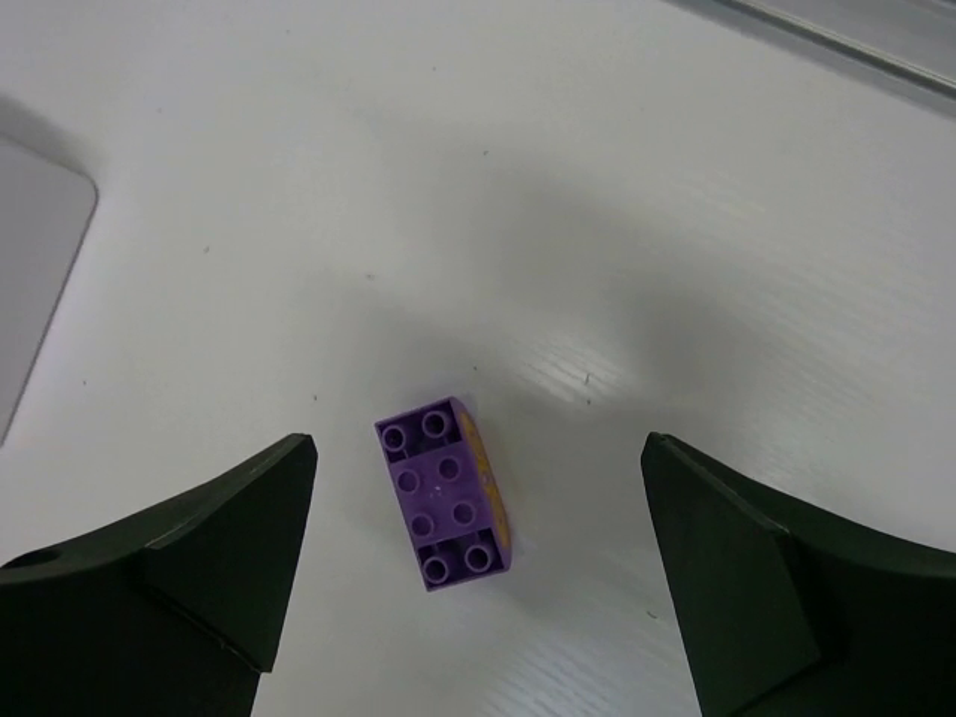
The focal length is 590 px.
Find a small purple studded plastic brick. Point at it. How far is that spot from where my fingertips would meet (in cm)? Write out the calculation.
Where the fingertips would meet: pixel (477, 451), depth ≈ 14.9 cm
Small purple studded plastic brick: pixel (442, 478), depth ≈ 20.6 cm
Forward = object depth − fingertip depth = 20.6 − 14.9 = 5.7 cm
Right of the fingertips ≈ -1.3 cm
Down from the fingertips ≈ 1.8 cm
Distance = √(forward² + right² + down²) = √(5.7² + (-1.3)² + 1.8²) = 6.1 cm
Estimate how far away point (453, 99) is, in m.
0.23
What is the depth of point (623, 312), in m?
0.21
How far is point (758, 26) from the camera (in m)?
0.21
